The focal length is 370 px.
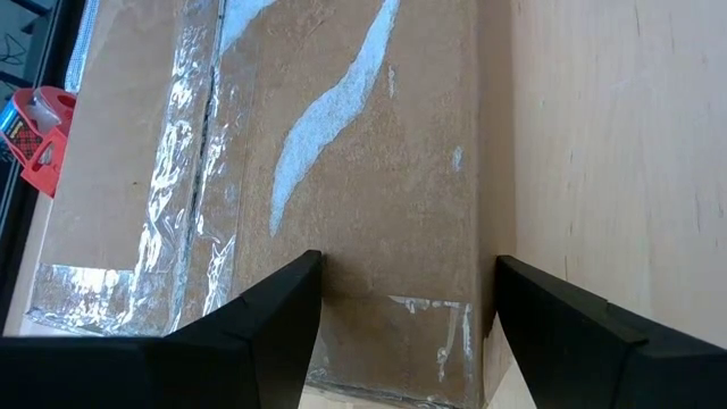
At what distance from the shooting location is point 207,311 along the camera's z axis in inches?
4.82

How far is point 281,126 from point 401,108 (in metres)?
0.04

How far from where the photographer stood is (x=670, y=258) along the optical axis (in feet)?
0.47

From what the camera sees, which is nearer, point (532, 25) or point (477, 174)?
point (477, 174)

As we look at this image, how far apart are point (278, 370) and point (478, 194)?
6.0 cm

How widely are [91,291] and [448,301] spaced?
0.15 meters

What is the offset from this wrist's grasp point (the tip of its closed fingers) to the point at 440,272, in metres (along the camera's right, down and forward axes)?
(0.008, -0.003, -0.019)

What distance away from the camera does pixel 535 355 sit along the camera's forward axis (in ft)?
0.26

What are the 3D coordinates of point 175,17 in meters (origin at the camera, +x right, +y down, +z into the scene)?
(-0.082, -0.082, 0.156)

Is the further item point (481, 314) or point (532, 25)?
point (532, 25)

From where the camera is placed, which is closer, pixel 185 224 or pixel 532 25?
pixel 185 224

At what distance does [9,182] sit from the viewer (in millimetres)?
516

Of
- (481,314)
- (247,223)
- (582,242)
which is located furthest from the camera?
(582,242)

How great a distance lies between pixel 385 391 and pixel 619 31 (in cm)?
18.4

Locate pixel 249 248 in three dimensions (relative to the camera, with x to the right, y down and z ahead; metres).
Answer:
(-0.038, 0.013, 0.118)

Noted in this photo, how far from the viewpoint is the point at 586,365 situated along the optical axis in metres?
0.06

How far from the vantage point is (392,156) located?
0.10 metres

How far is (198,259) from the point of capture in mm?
128

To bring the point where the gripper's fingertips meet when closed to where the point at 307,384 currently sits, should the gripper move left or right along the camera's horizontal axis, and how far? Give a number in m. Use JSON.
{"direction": "left", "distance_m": 0.026}

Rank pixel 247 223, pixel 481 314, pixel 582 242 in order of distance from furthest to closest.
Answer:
pixel 582 242 > pixel 247 223 > pixel 481 314

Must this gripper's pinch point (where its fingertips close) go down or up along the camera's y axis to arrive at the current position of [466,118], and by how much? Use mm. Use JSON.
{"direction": "up", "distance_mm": 42}

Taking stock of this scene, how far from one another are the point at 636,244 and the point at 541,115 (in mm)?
70

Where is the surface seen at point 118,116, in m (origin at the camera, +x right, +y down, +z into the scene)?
(-0.112, -0.041, 0.164)

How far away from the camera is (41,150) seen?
1.014 feet

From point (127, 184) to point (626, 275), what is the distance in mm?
209

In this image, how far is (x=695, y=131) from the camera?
0.15 metres

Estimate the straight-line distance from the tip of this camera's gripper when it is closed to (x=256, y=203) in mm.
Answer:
52
